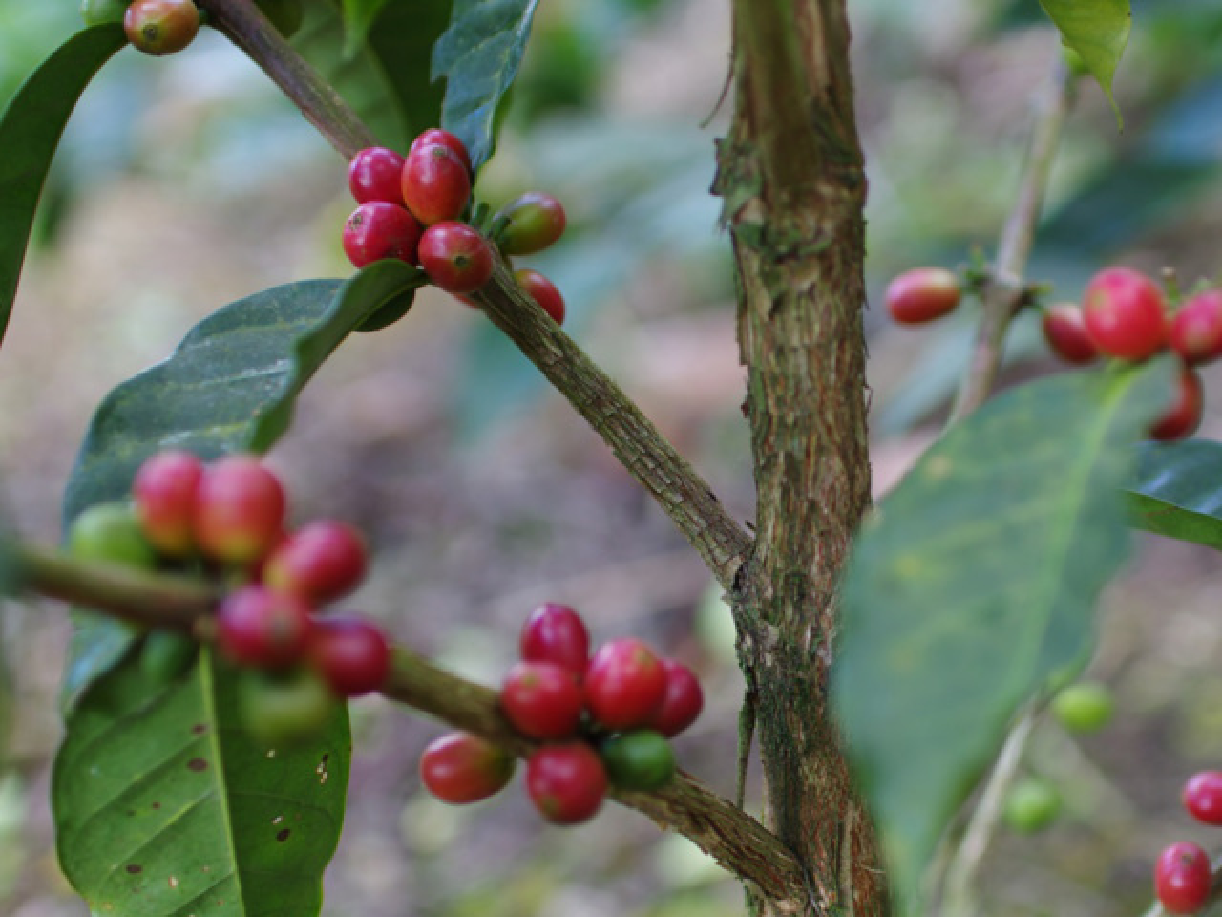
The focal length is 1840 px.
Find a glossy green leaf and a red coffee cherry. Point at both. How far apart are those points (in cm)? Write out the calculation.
Glossy green leaf: at (216, 405), depth ≈ 27.8 cm
Red coffee cherry: at (239, 511), depth ≈ 23.0 cm
Gap across the image ≈ 2.0 cm
Depth gap = 27.8 − 23.0 = 4.8 cm
Distance = √(gap across the image² + depth gap²) = √(2.0² + 4.8²) = 5.2 cm
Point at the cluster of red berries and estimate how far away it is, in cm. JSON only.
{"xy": [1100, 329], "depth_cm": 27.3}
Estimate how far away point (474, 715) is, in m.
0.249
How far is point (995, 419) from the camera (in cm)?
24.9
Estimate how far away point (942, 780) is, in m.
0.211
